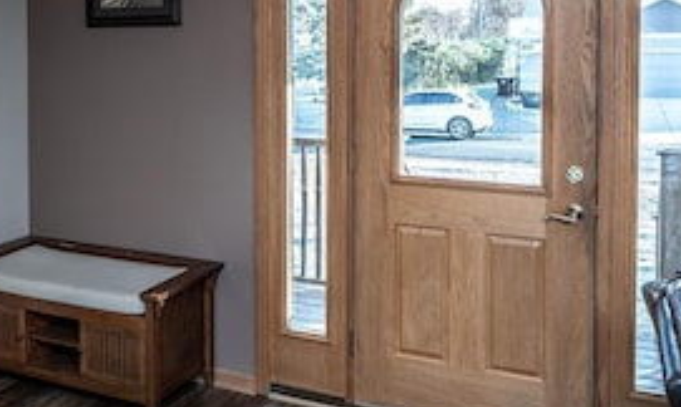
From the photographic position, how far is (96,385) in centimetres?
312

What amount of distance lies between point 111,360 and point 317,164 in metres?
1.15

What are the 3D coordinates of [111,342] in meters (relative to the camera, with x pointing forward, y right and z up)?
(3.06, -0.93, -0.55)

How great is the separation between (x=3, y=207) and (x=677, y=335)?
9.97 ft

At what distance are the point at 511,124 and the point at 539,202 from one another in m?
0.30

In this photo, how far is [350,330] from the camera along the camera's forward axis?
3218 mm

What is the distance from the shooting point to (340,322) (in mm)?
3229

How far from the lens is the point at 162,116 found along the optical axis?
11.2 feet

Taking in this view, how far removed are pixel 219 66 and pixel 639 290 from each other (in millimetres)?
1861

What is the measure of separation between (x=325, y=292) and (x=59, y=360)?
3.87 feet

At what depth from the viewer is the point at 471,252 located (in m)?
2.99

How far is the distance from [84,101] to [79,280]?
0.91 m

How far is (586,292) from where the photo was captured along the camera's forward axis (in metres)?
2.85

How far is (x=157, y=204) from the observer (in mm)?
3482

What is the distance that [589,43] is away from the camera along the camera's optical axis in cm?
269

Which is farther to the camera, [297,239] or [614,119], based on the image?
[297,239]

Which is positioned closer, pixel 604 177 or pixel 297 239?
pixel 604 177

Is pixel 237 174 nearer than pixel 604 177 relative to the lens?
No

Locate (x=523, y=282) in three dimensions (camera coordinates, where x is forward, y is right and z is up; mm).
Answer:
(2939, 673, -282)

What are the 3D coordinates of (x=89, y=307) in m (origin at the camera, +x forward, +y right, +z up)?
(3.06, -1.02, -0.41)

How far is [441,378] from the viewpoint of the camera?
3.11 meters
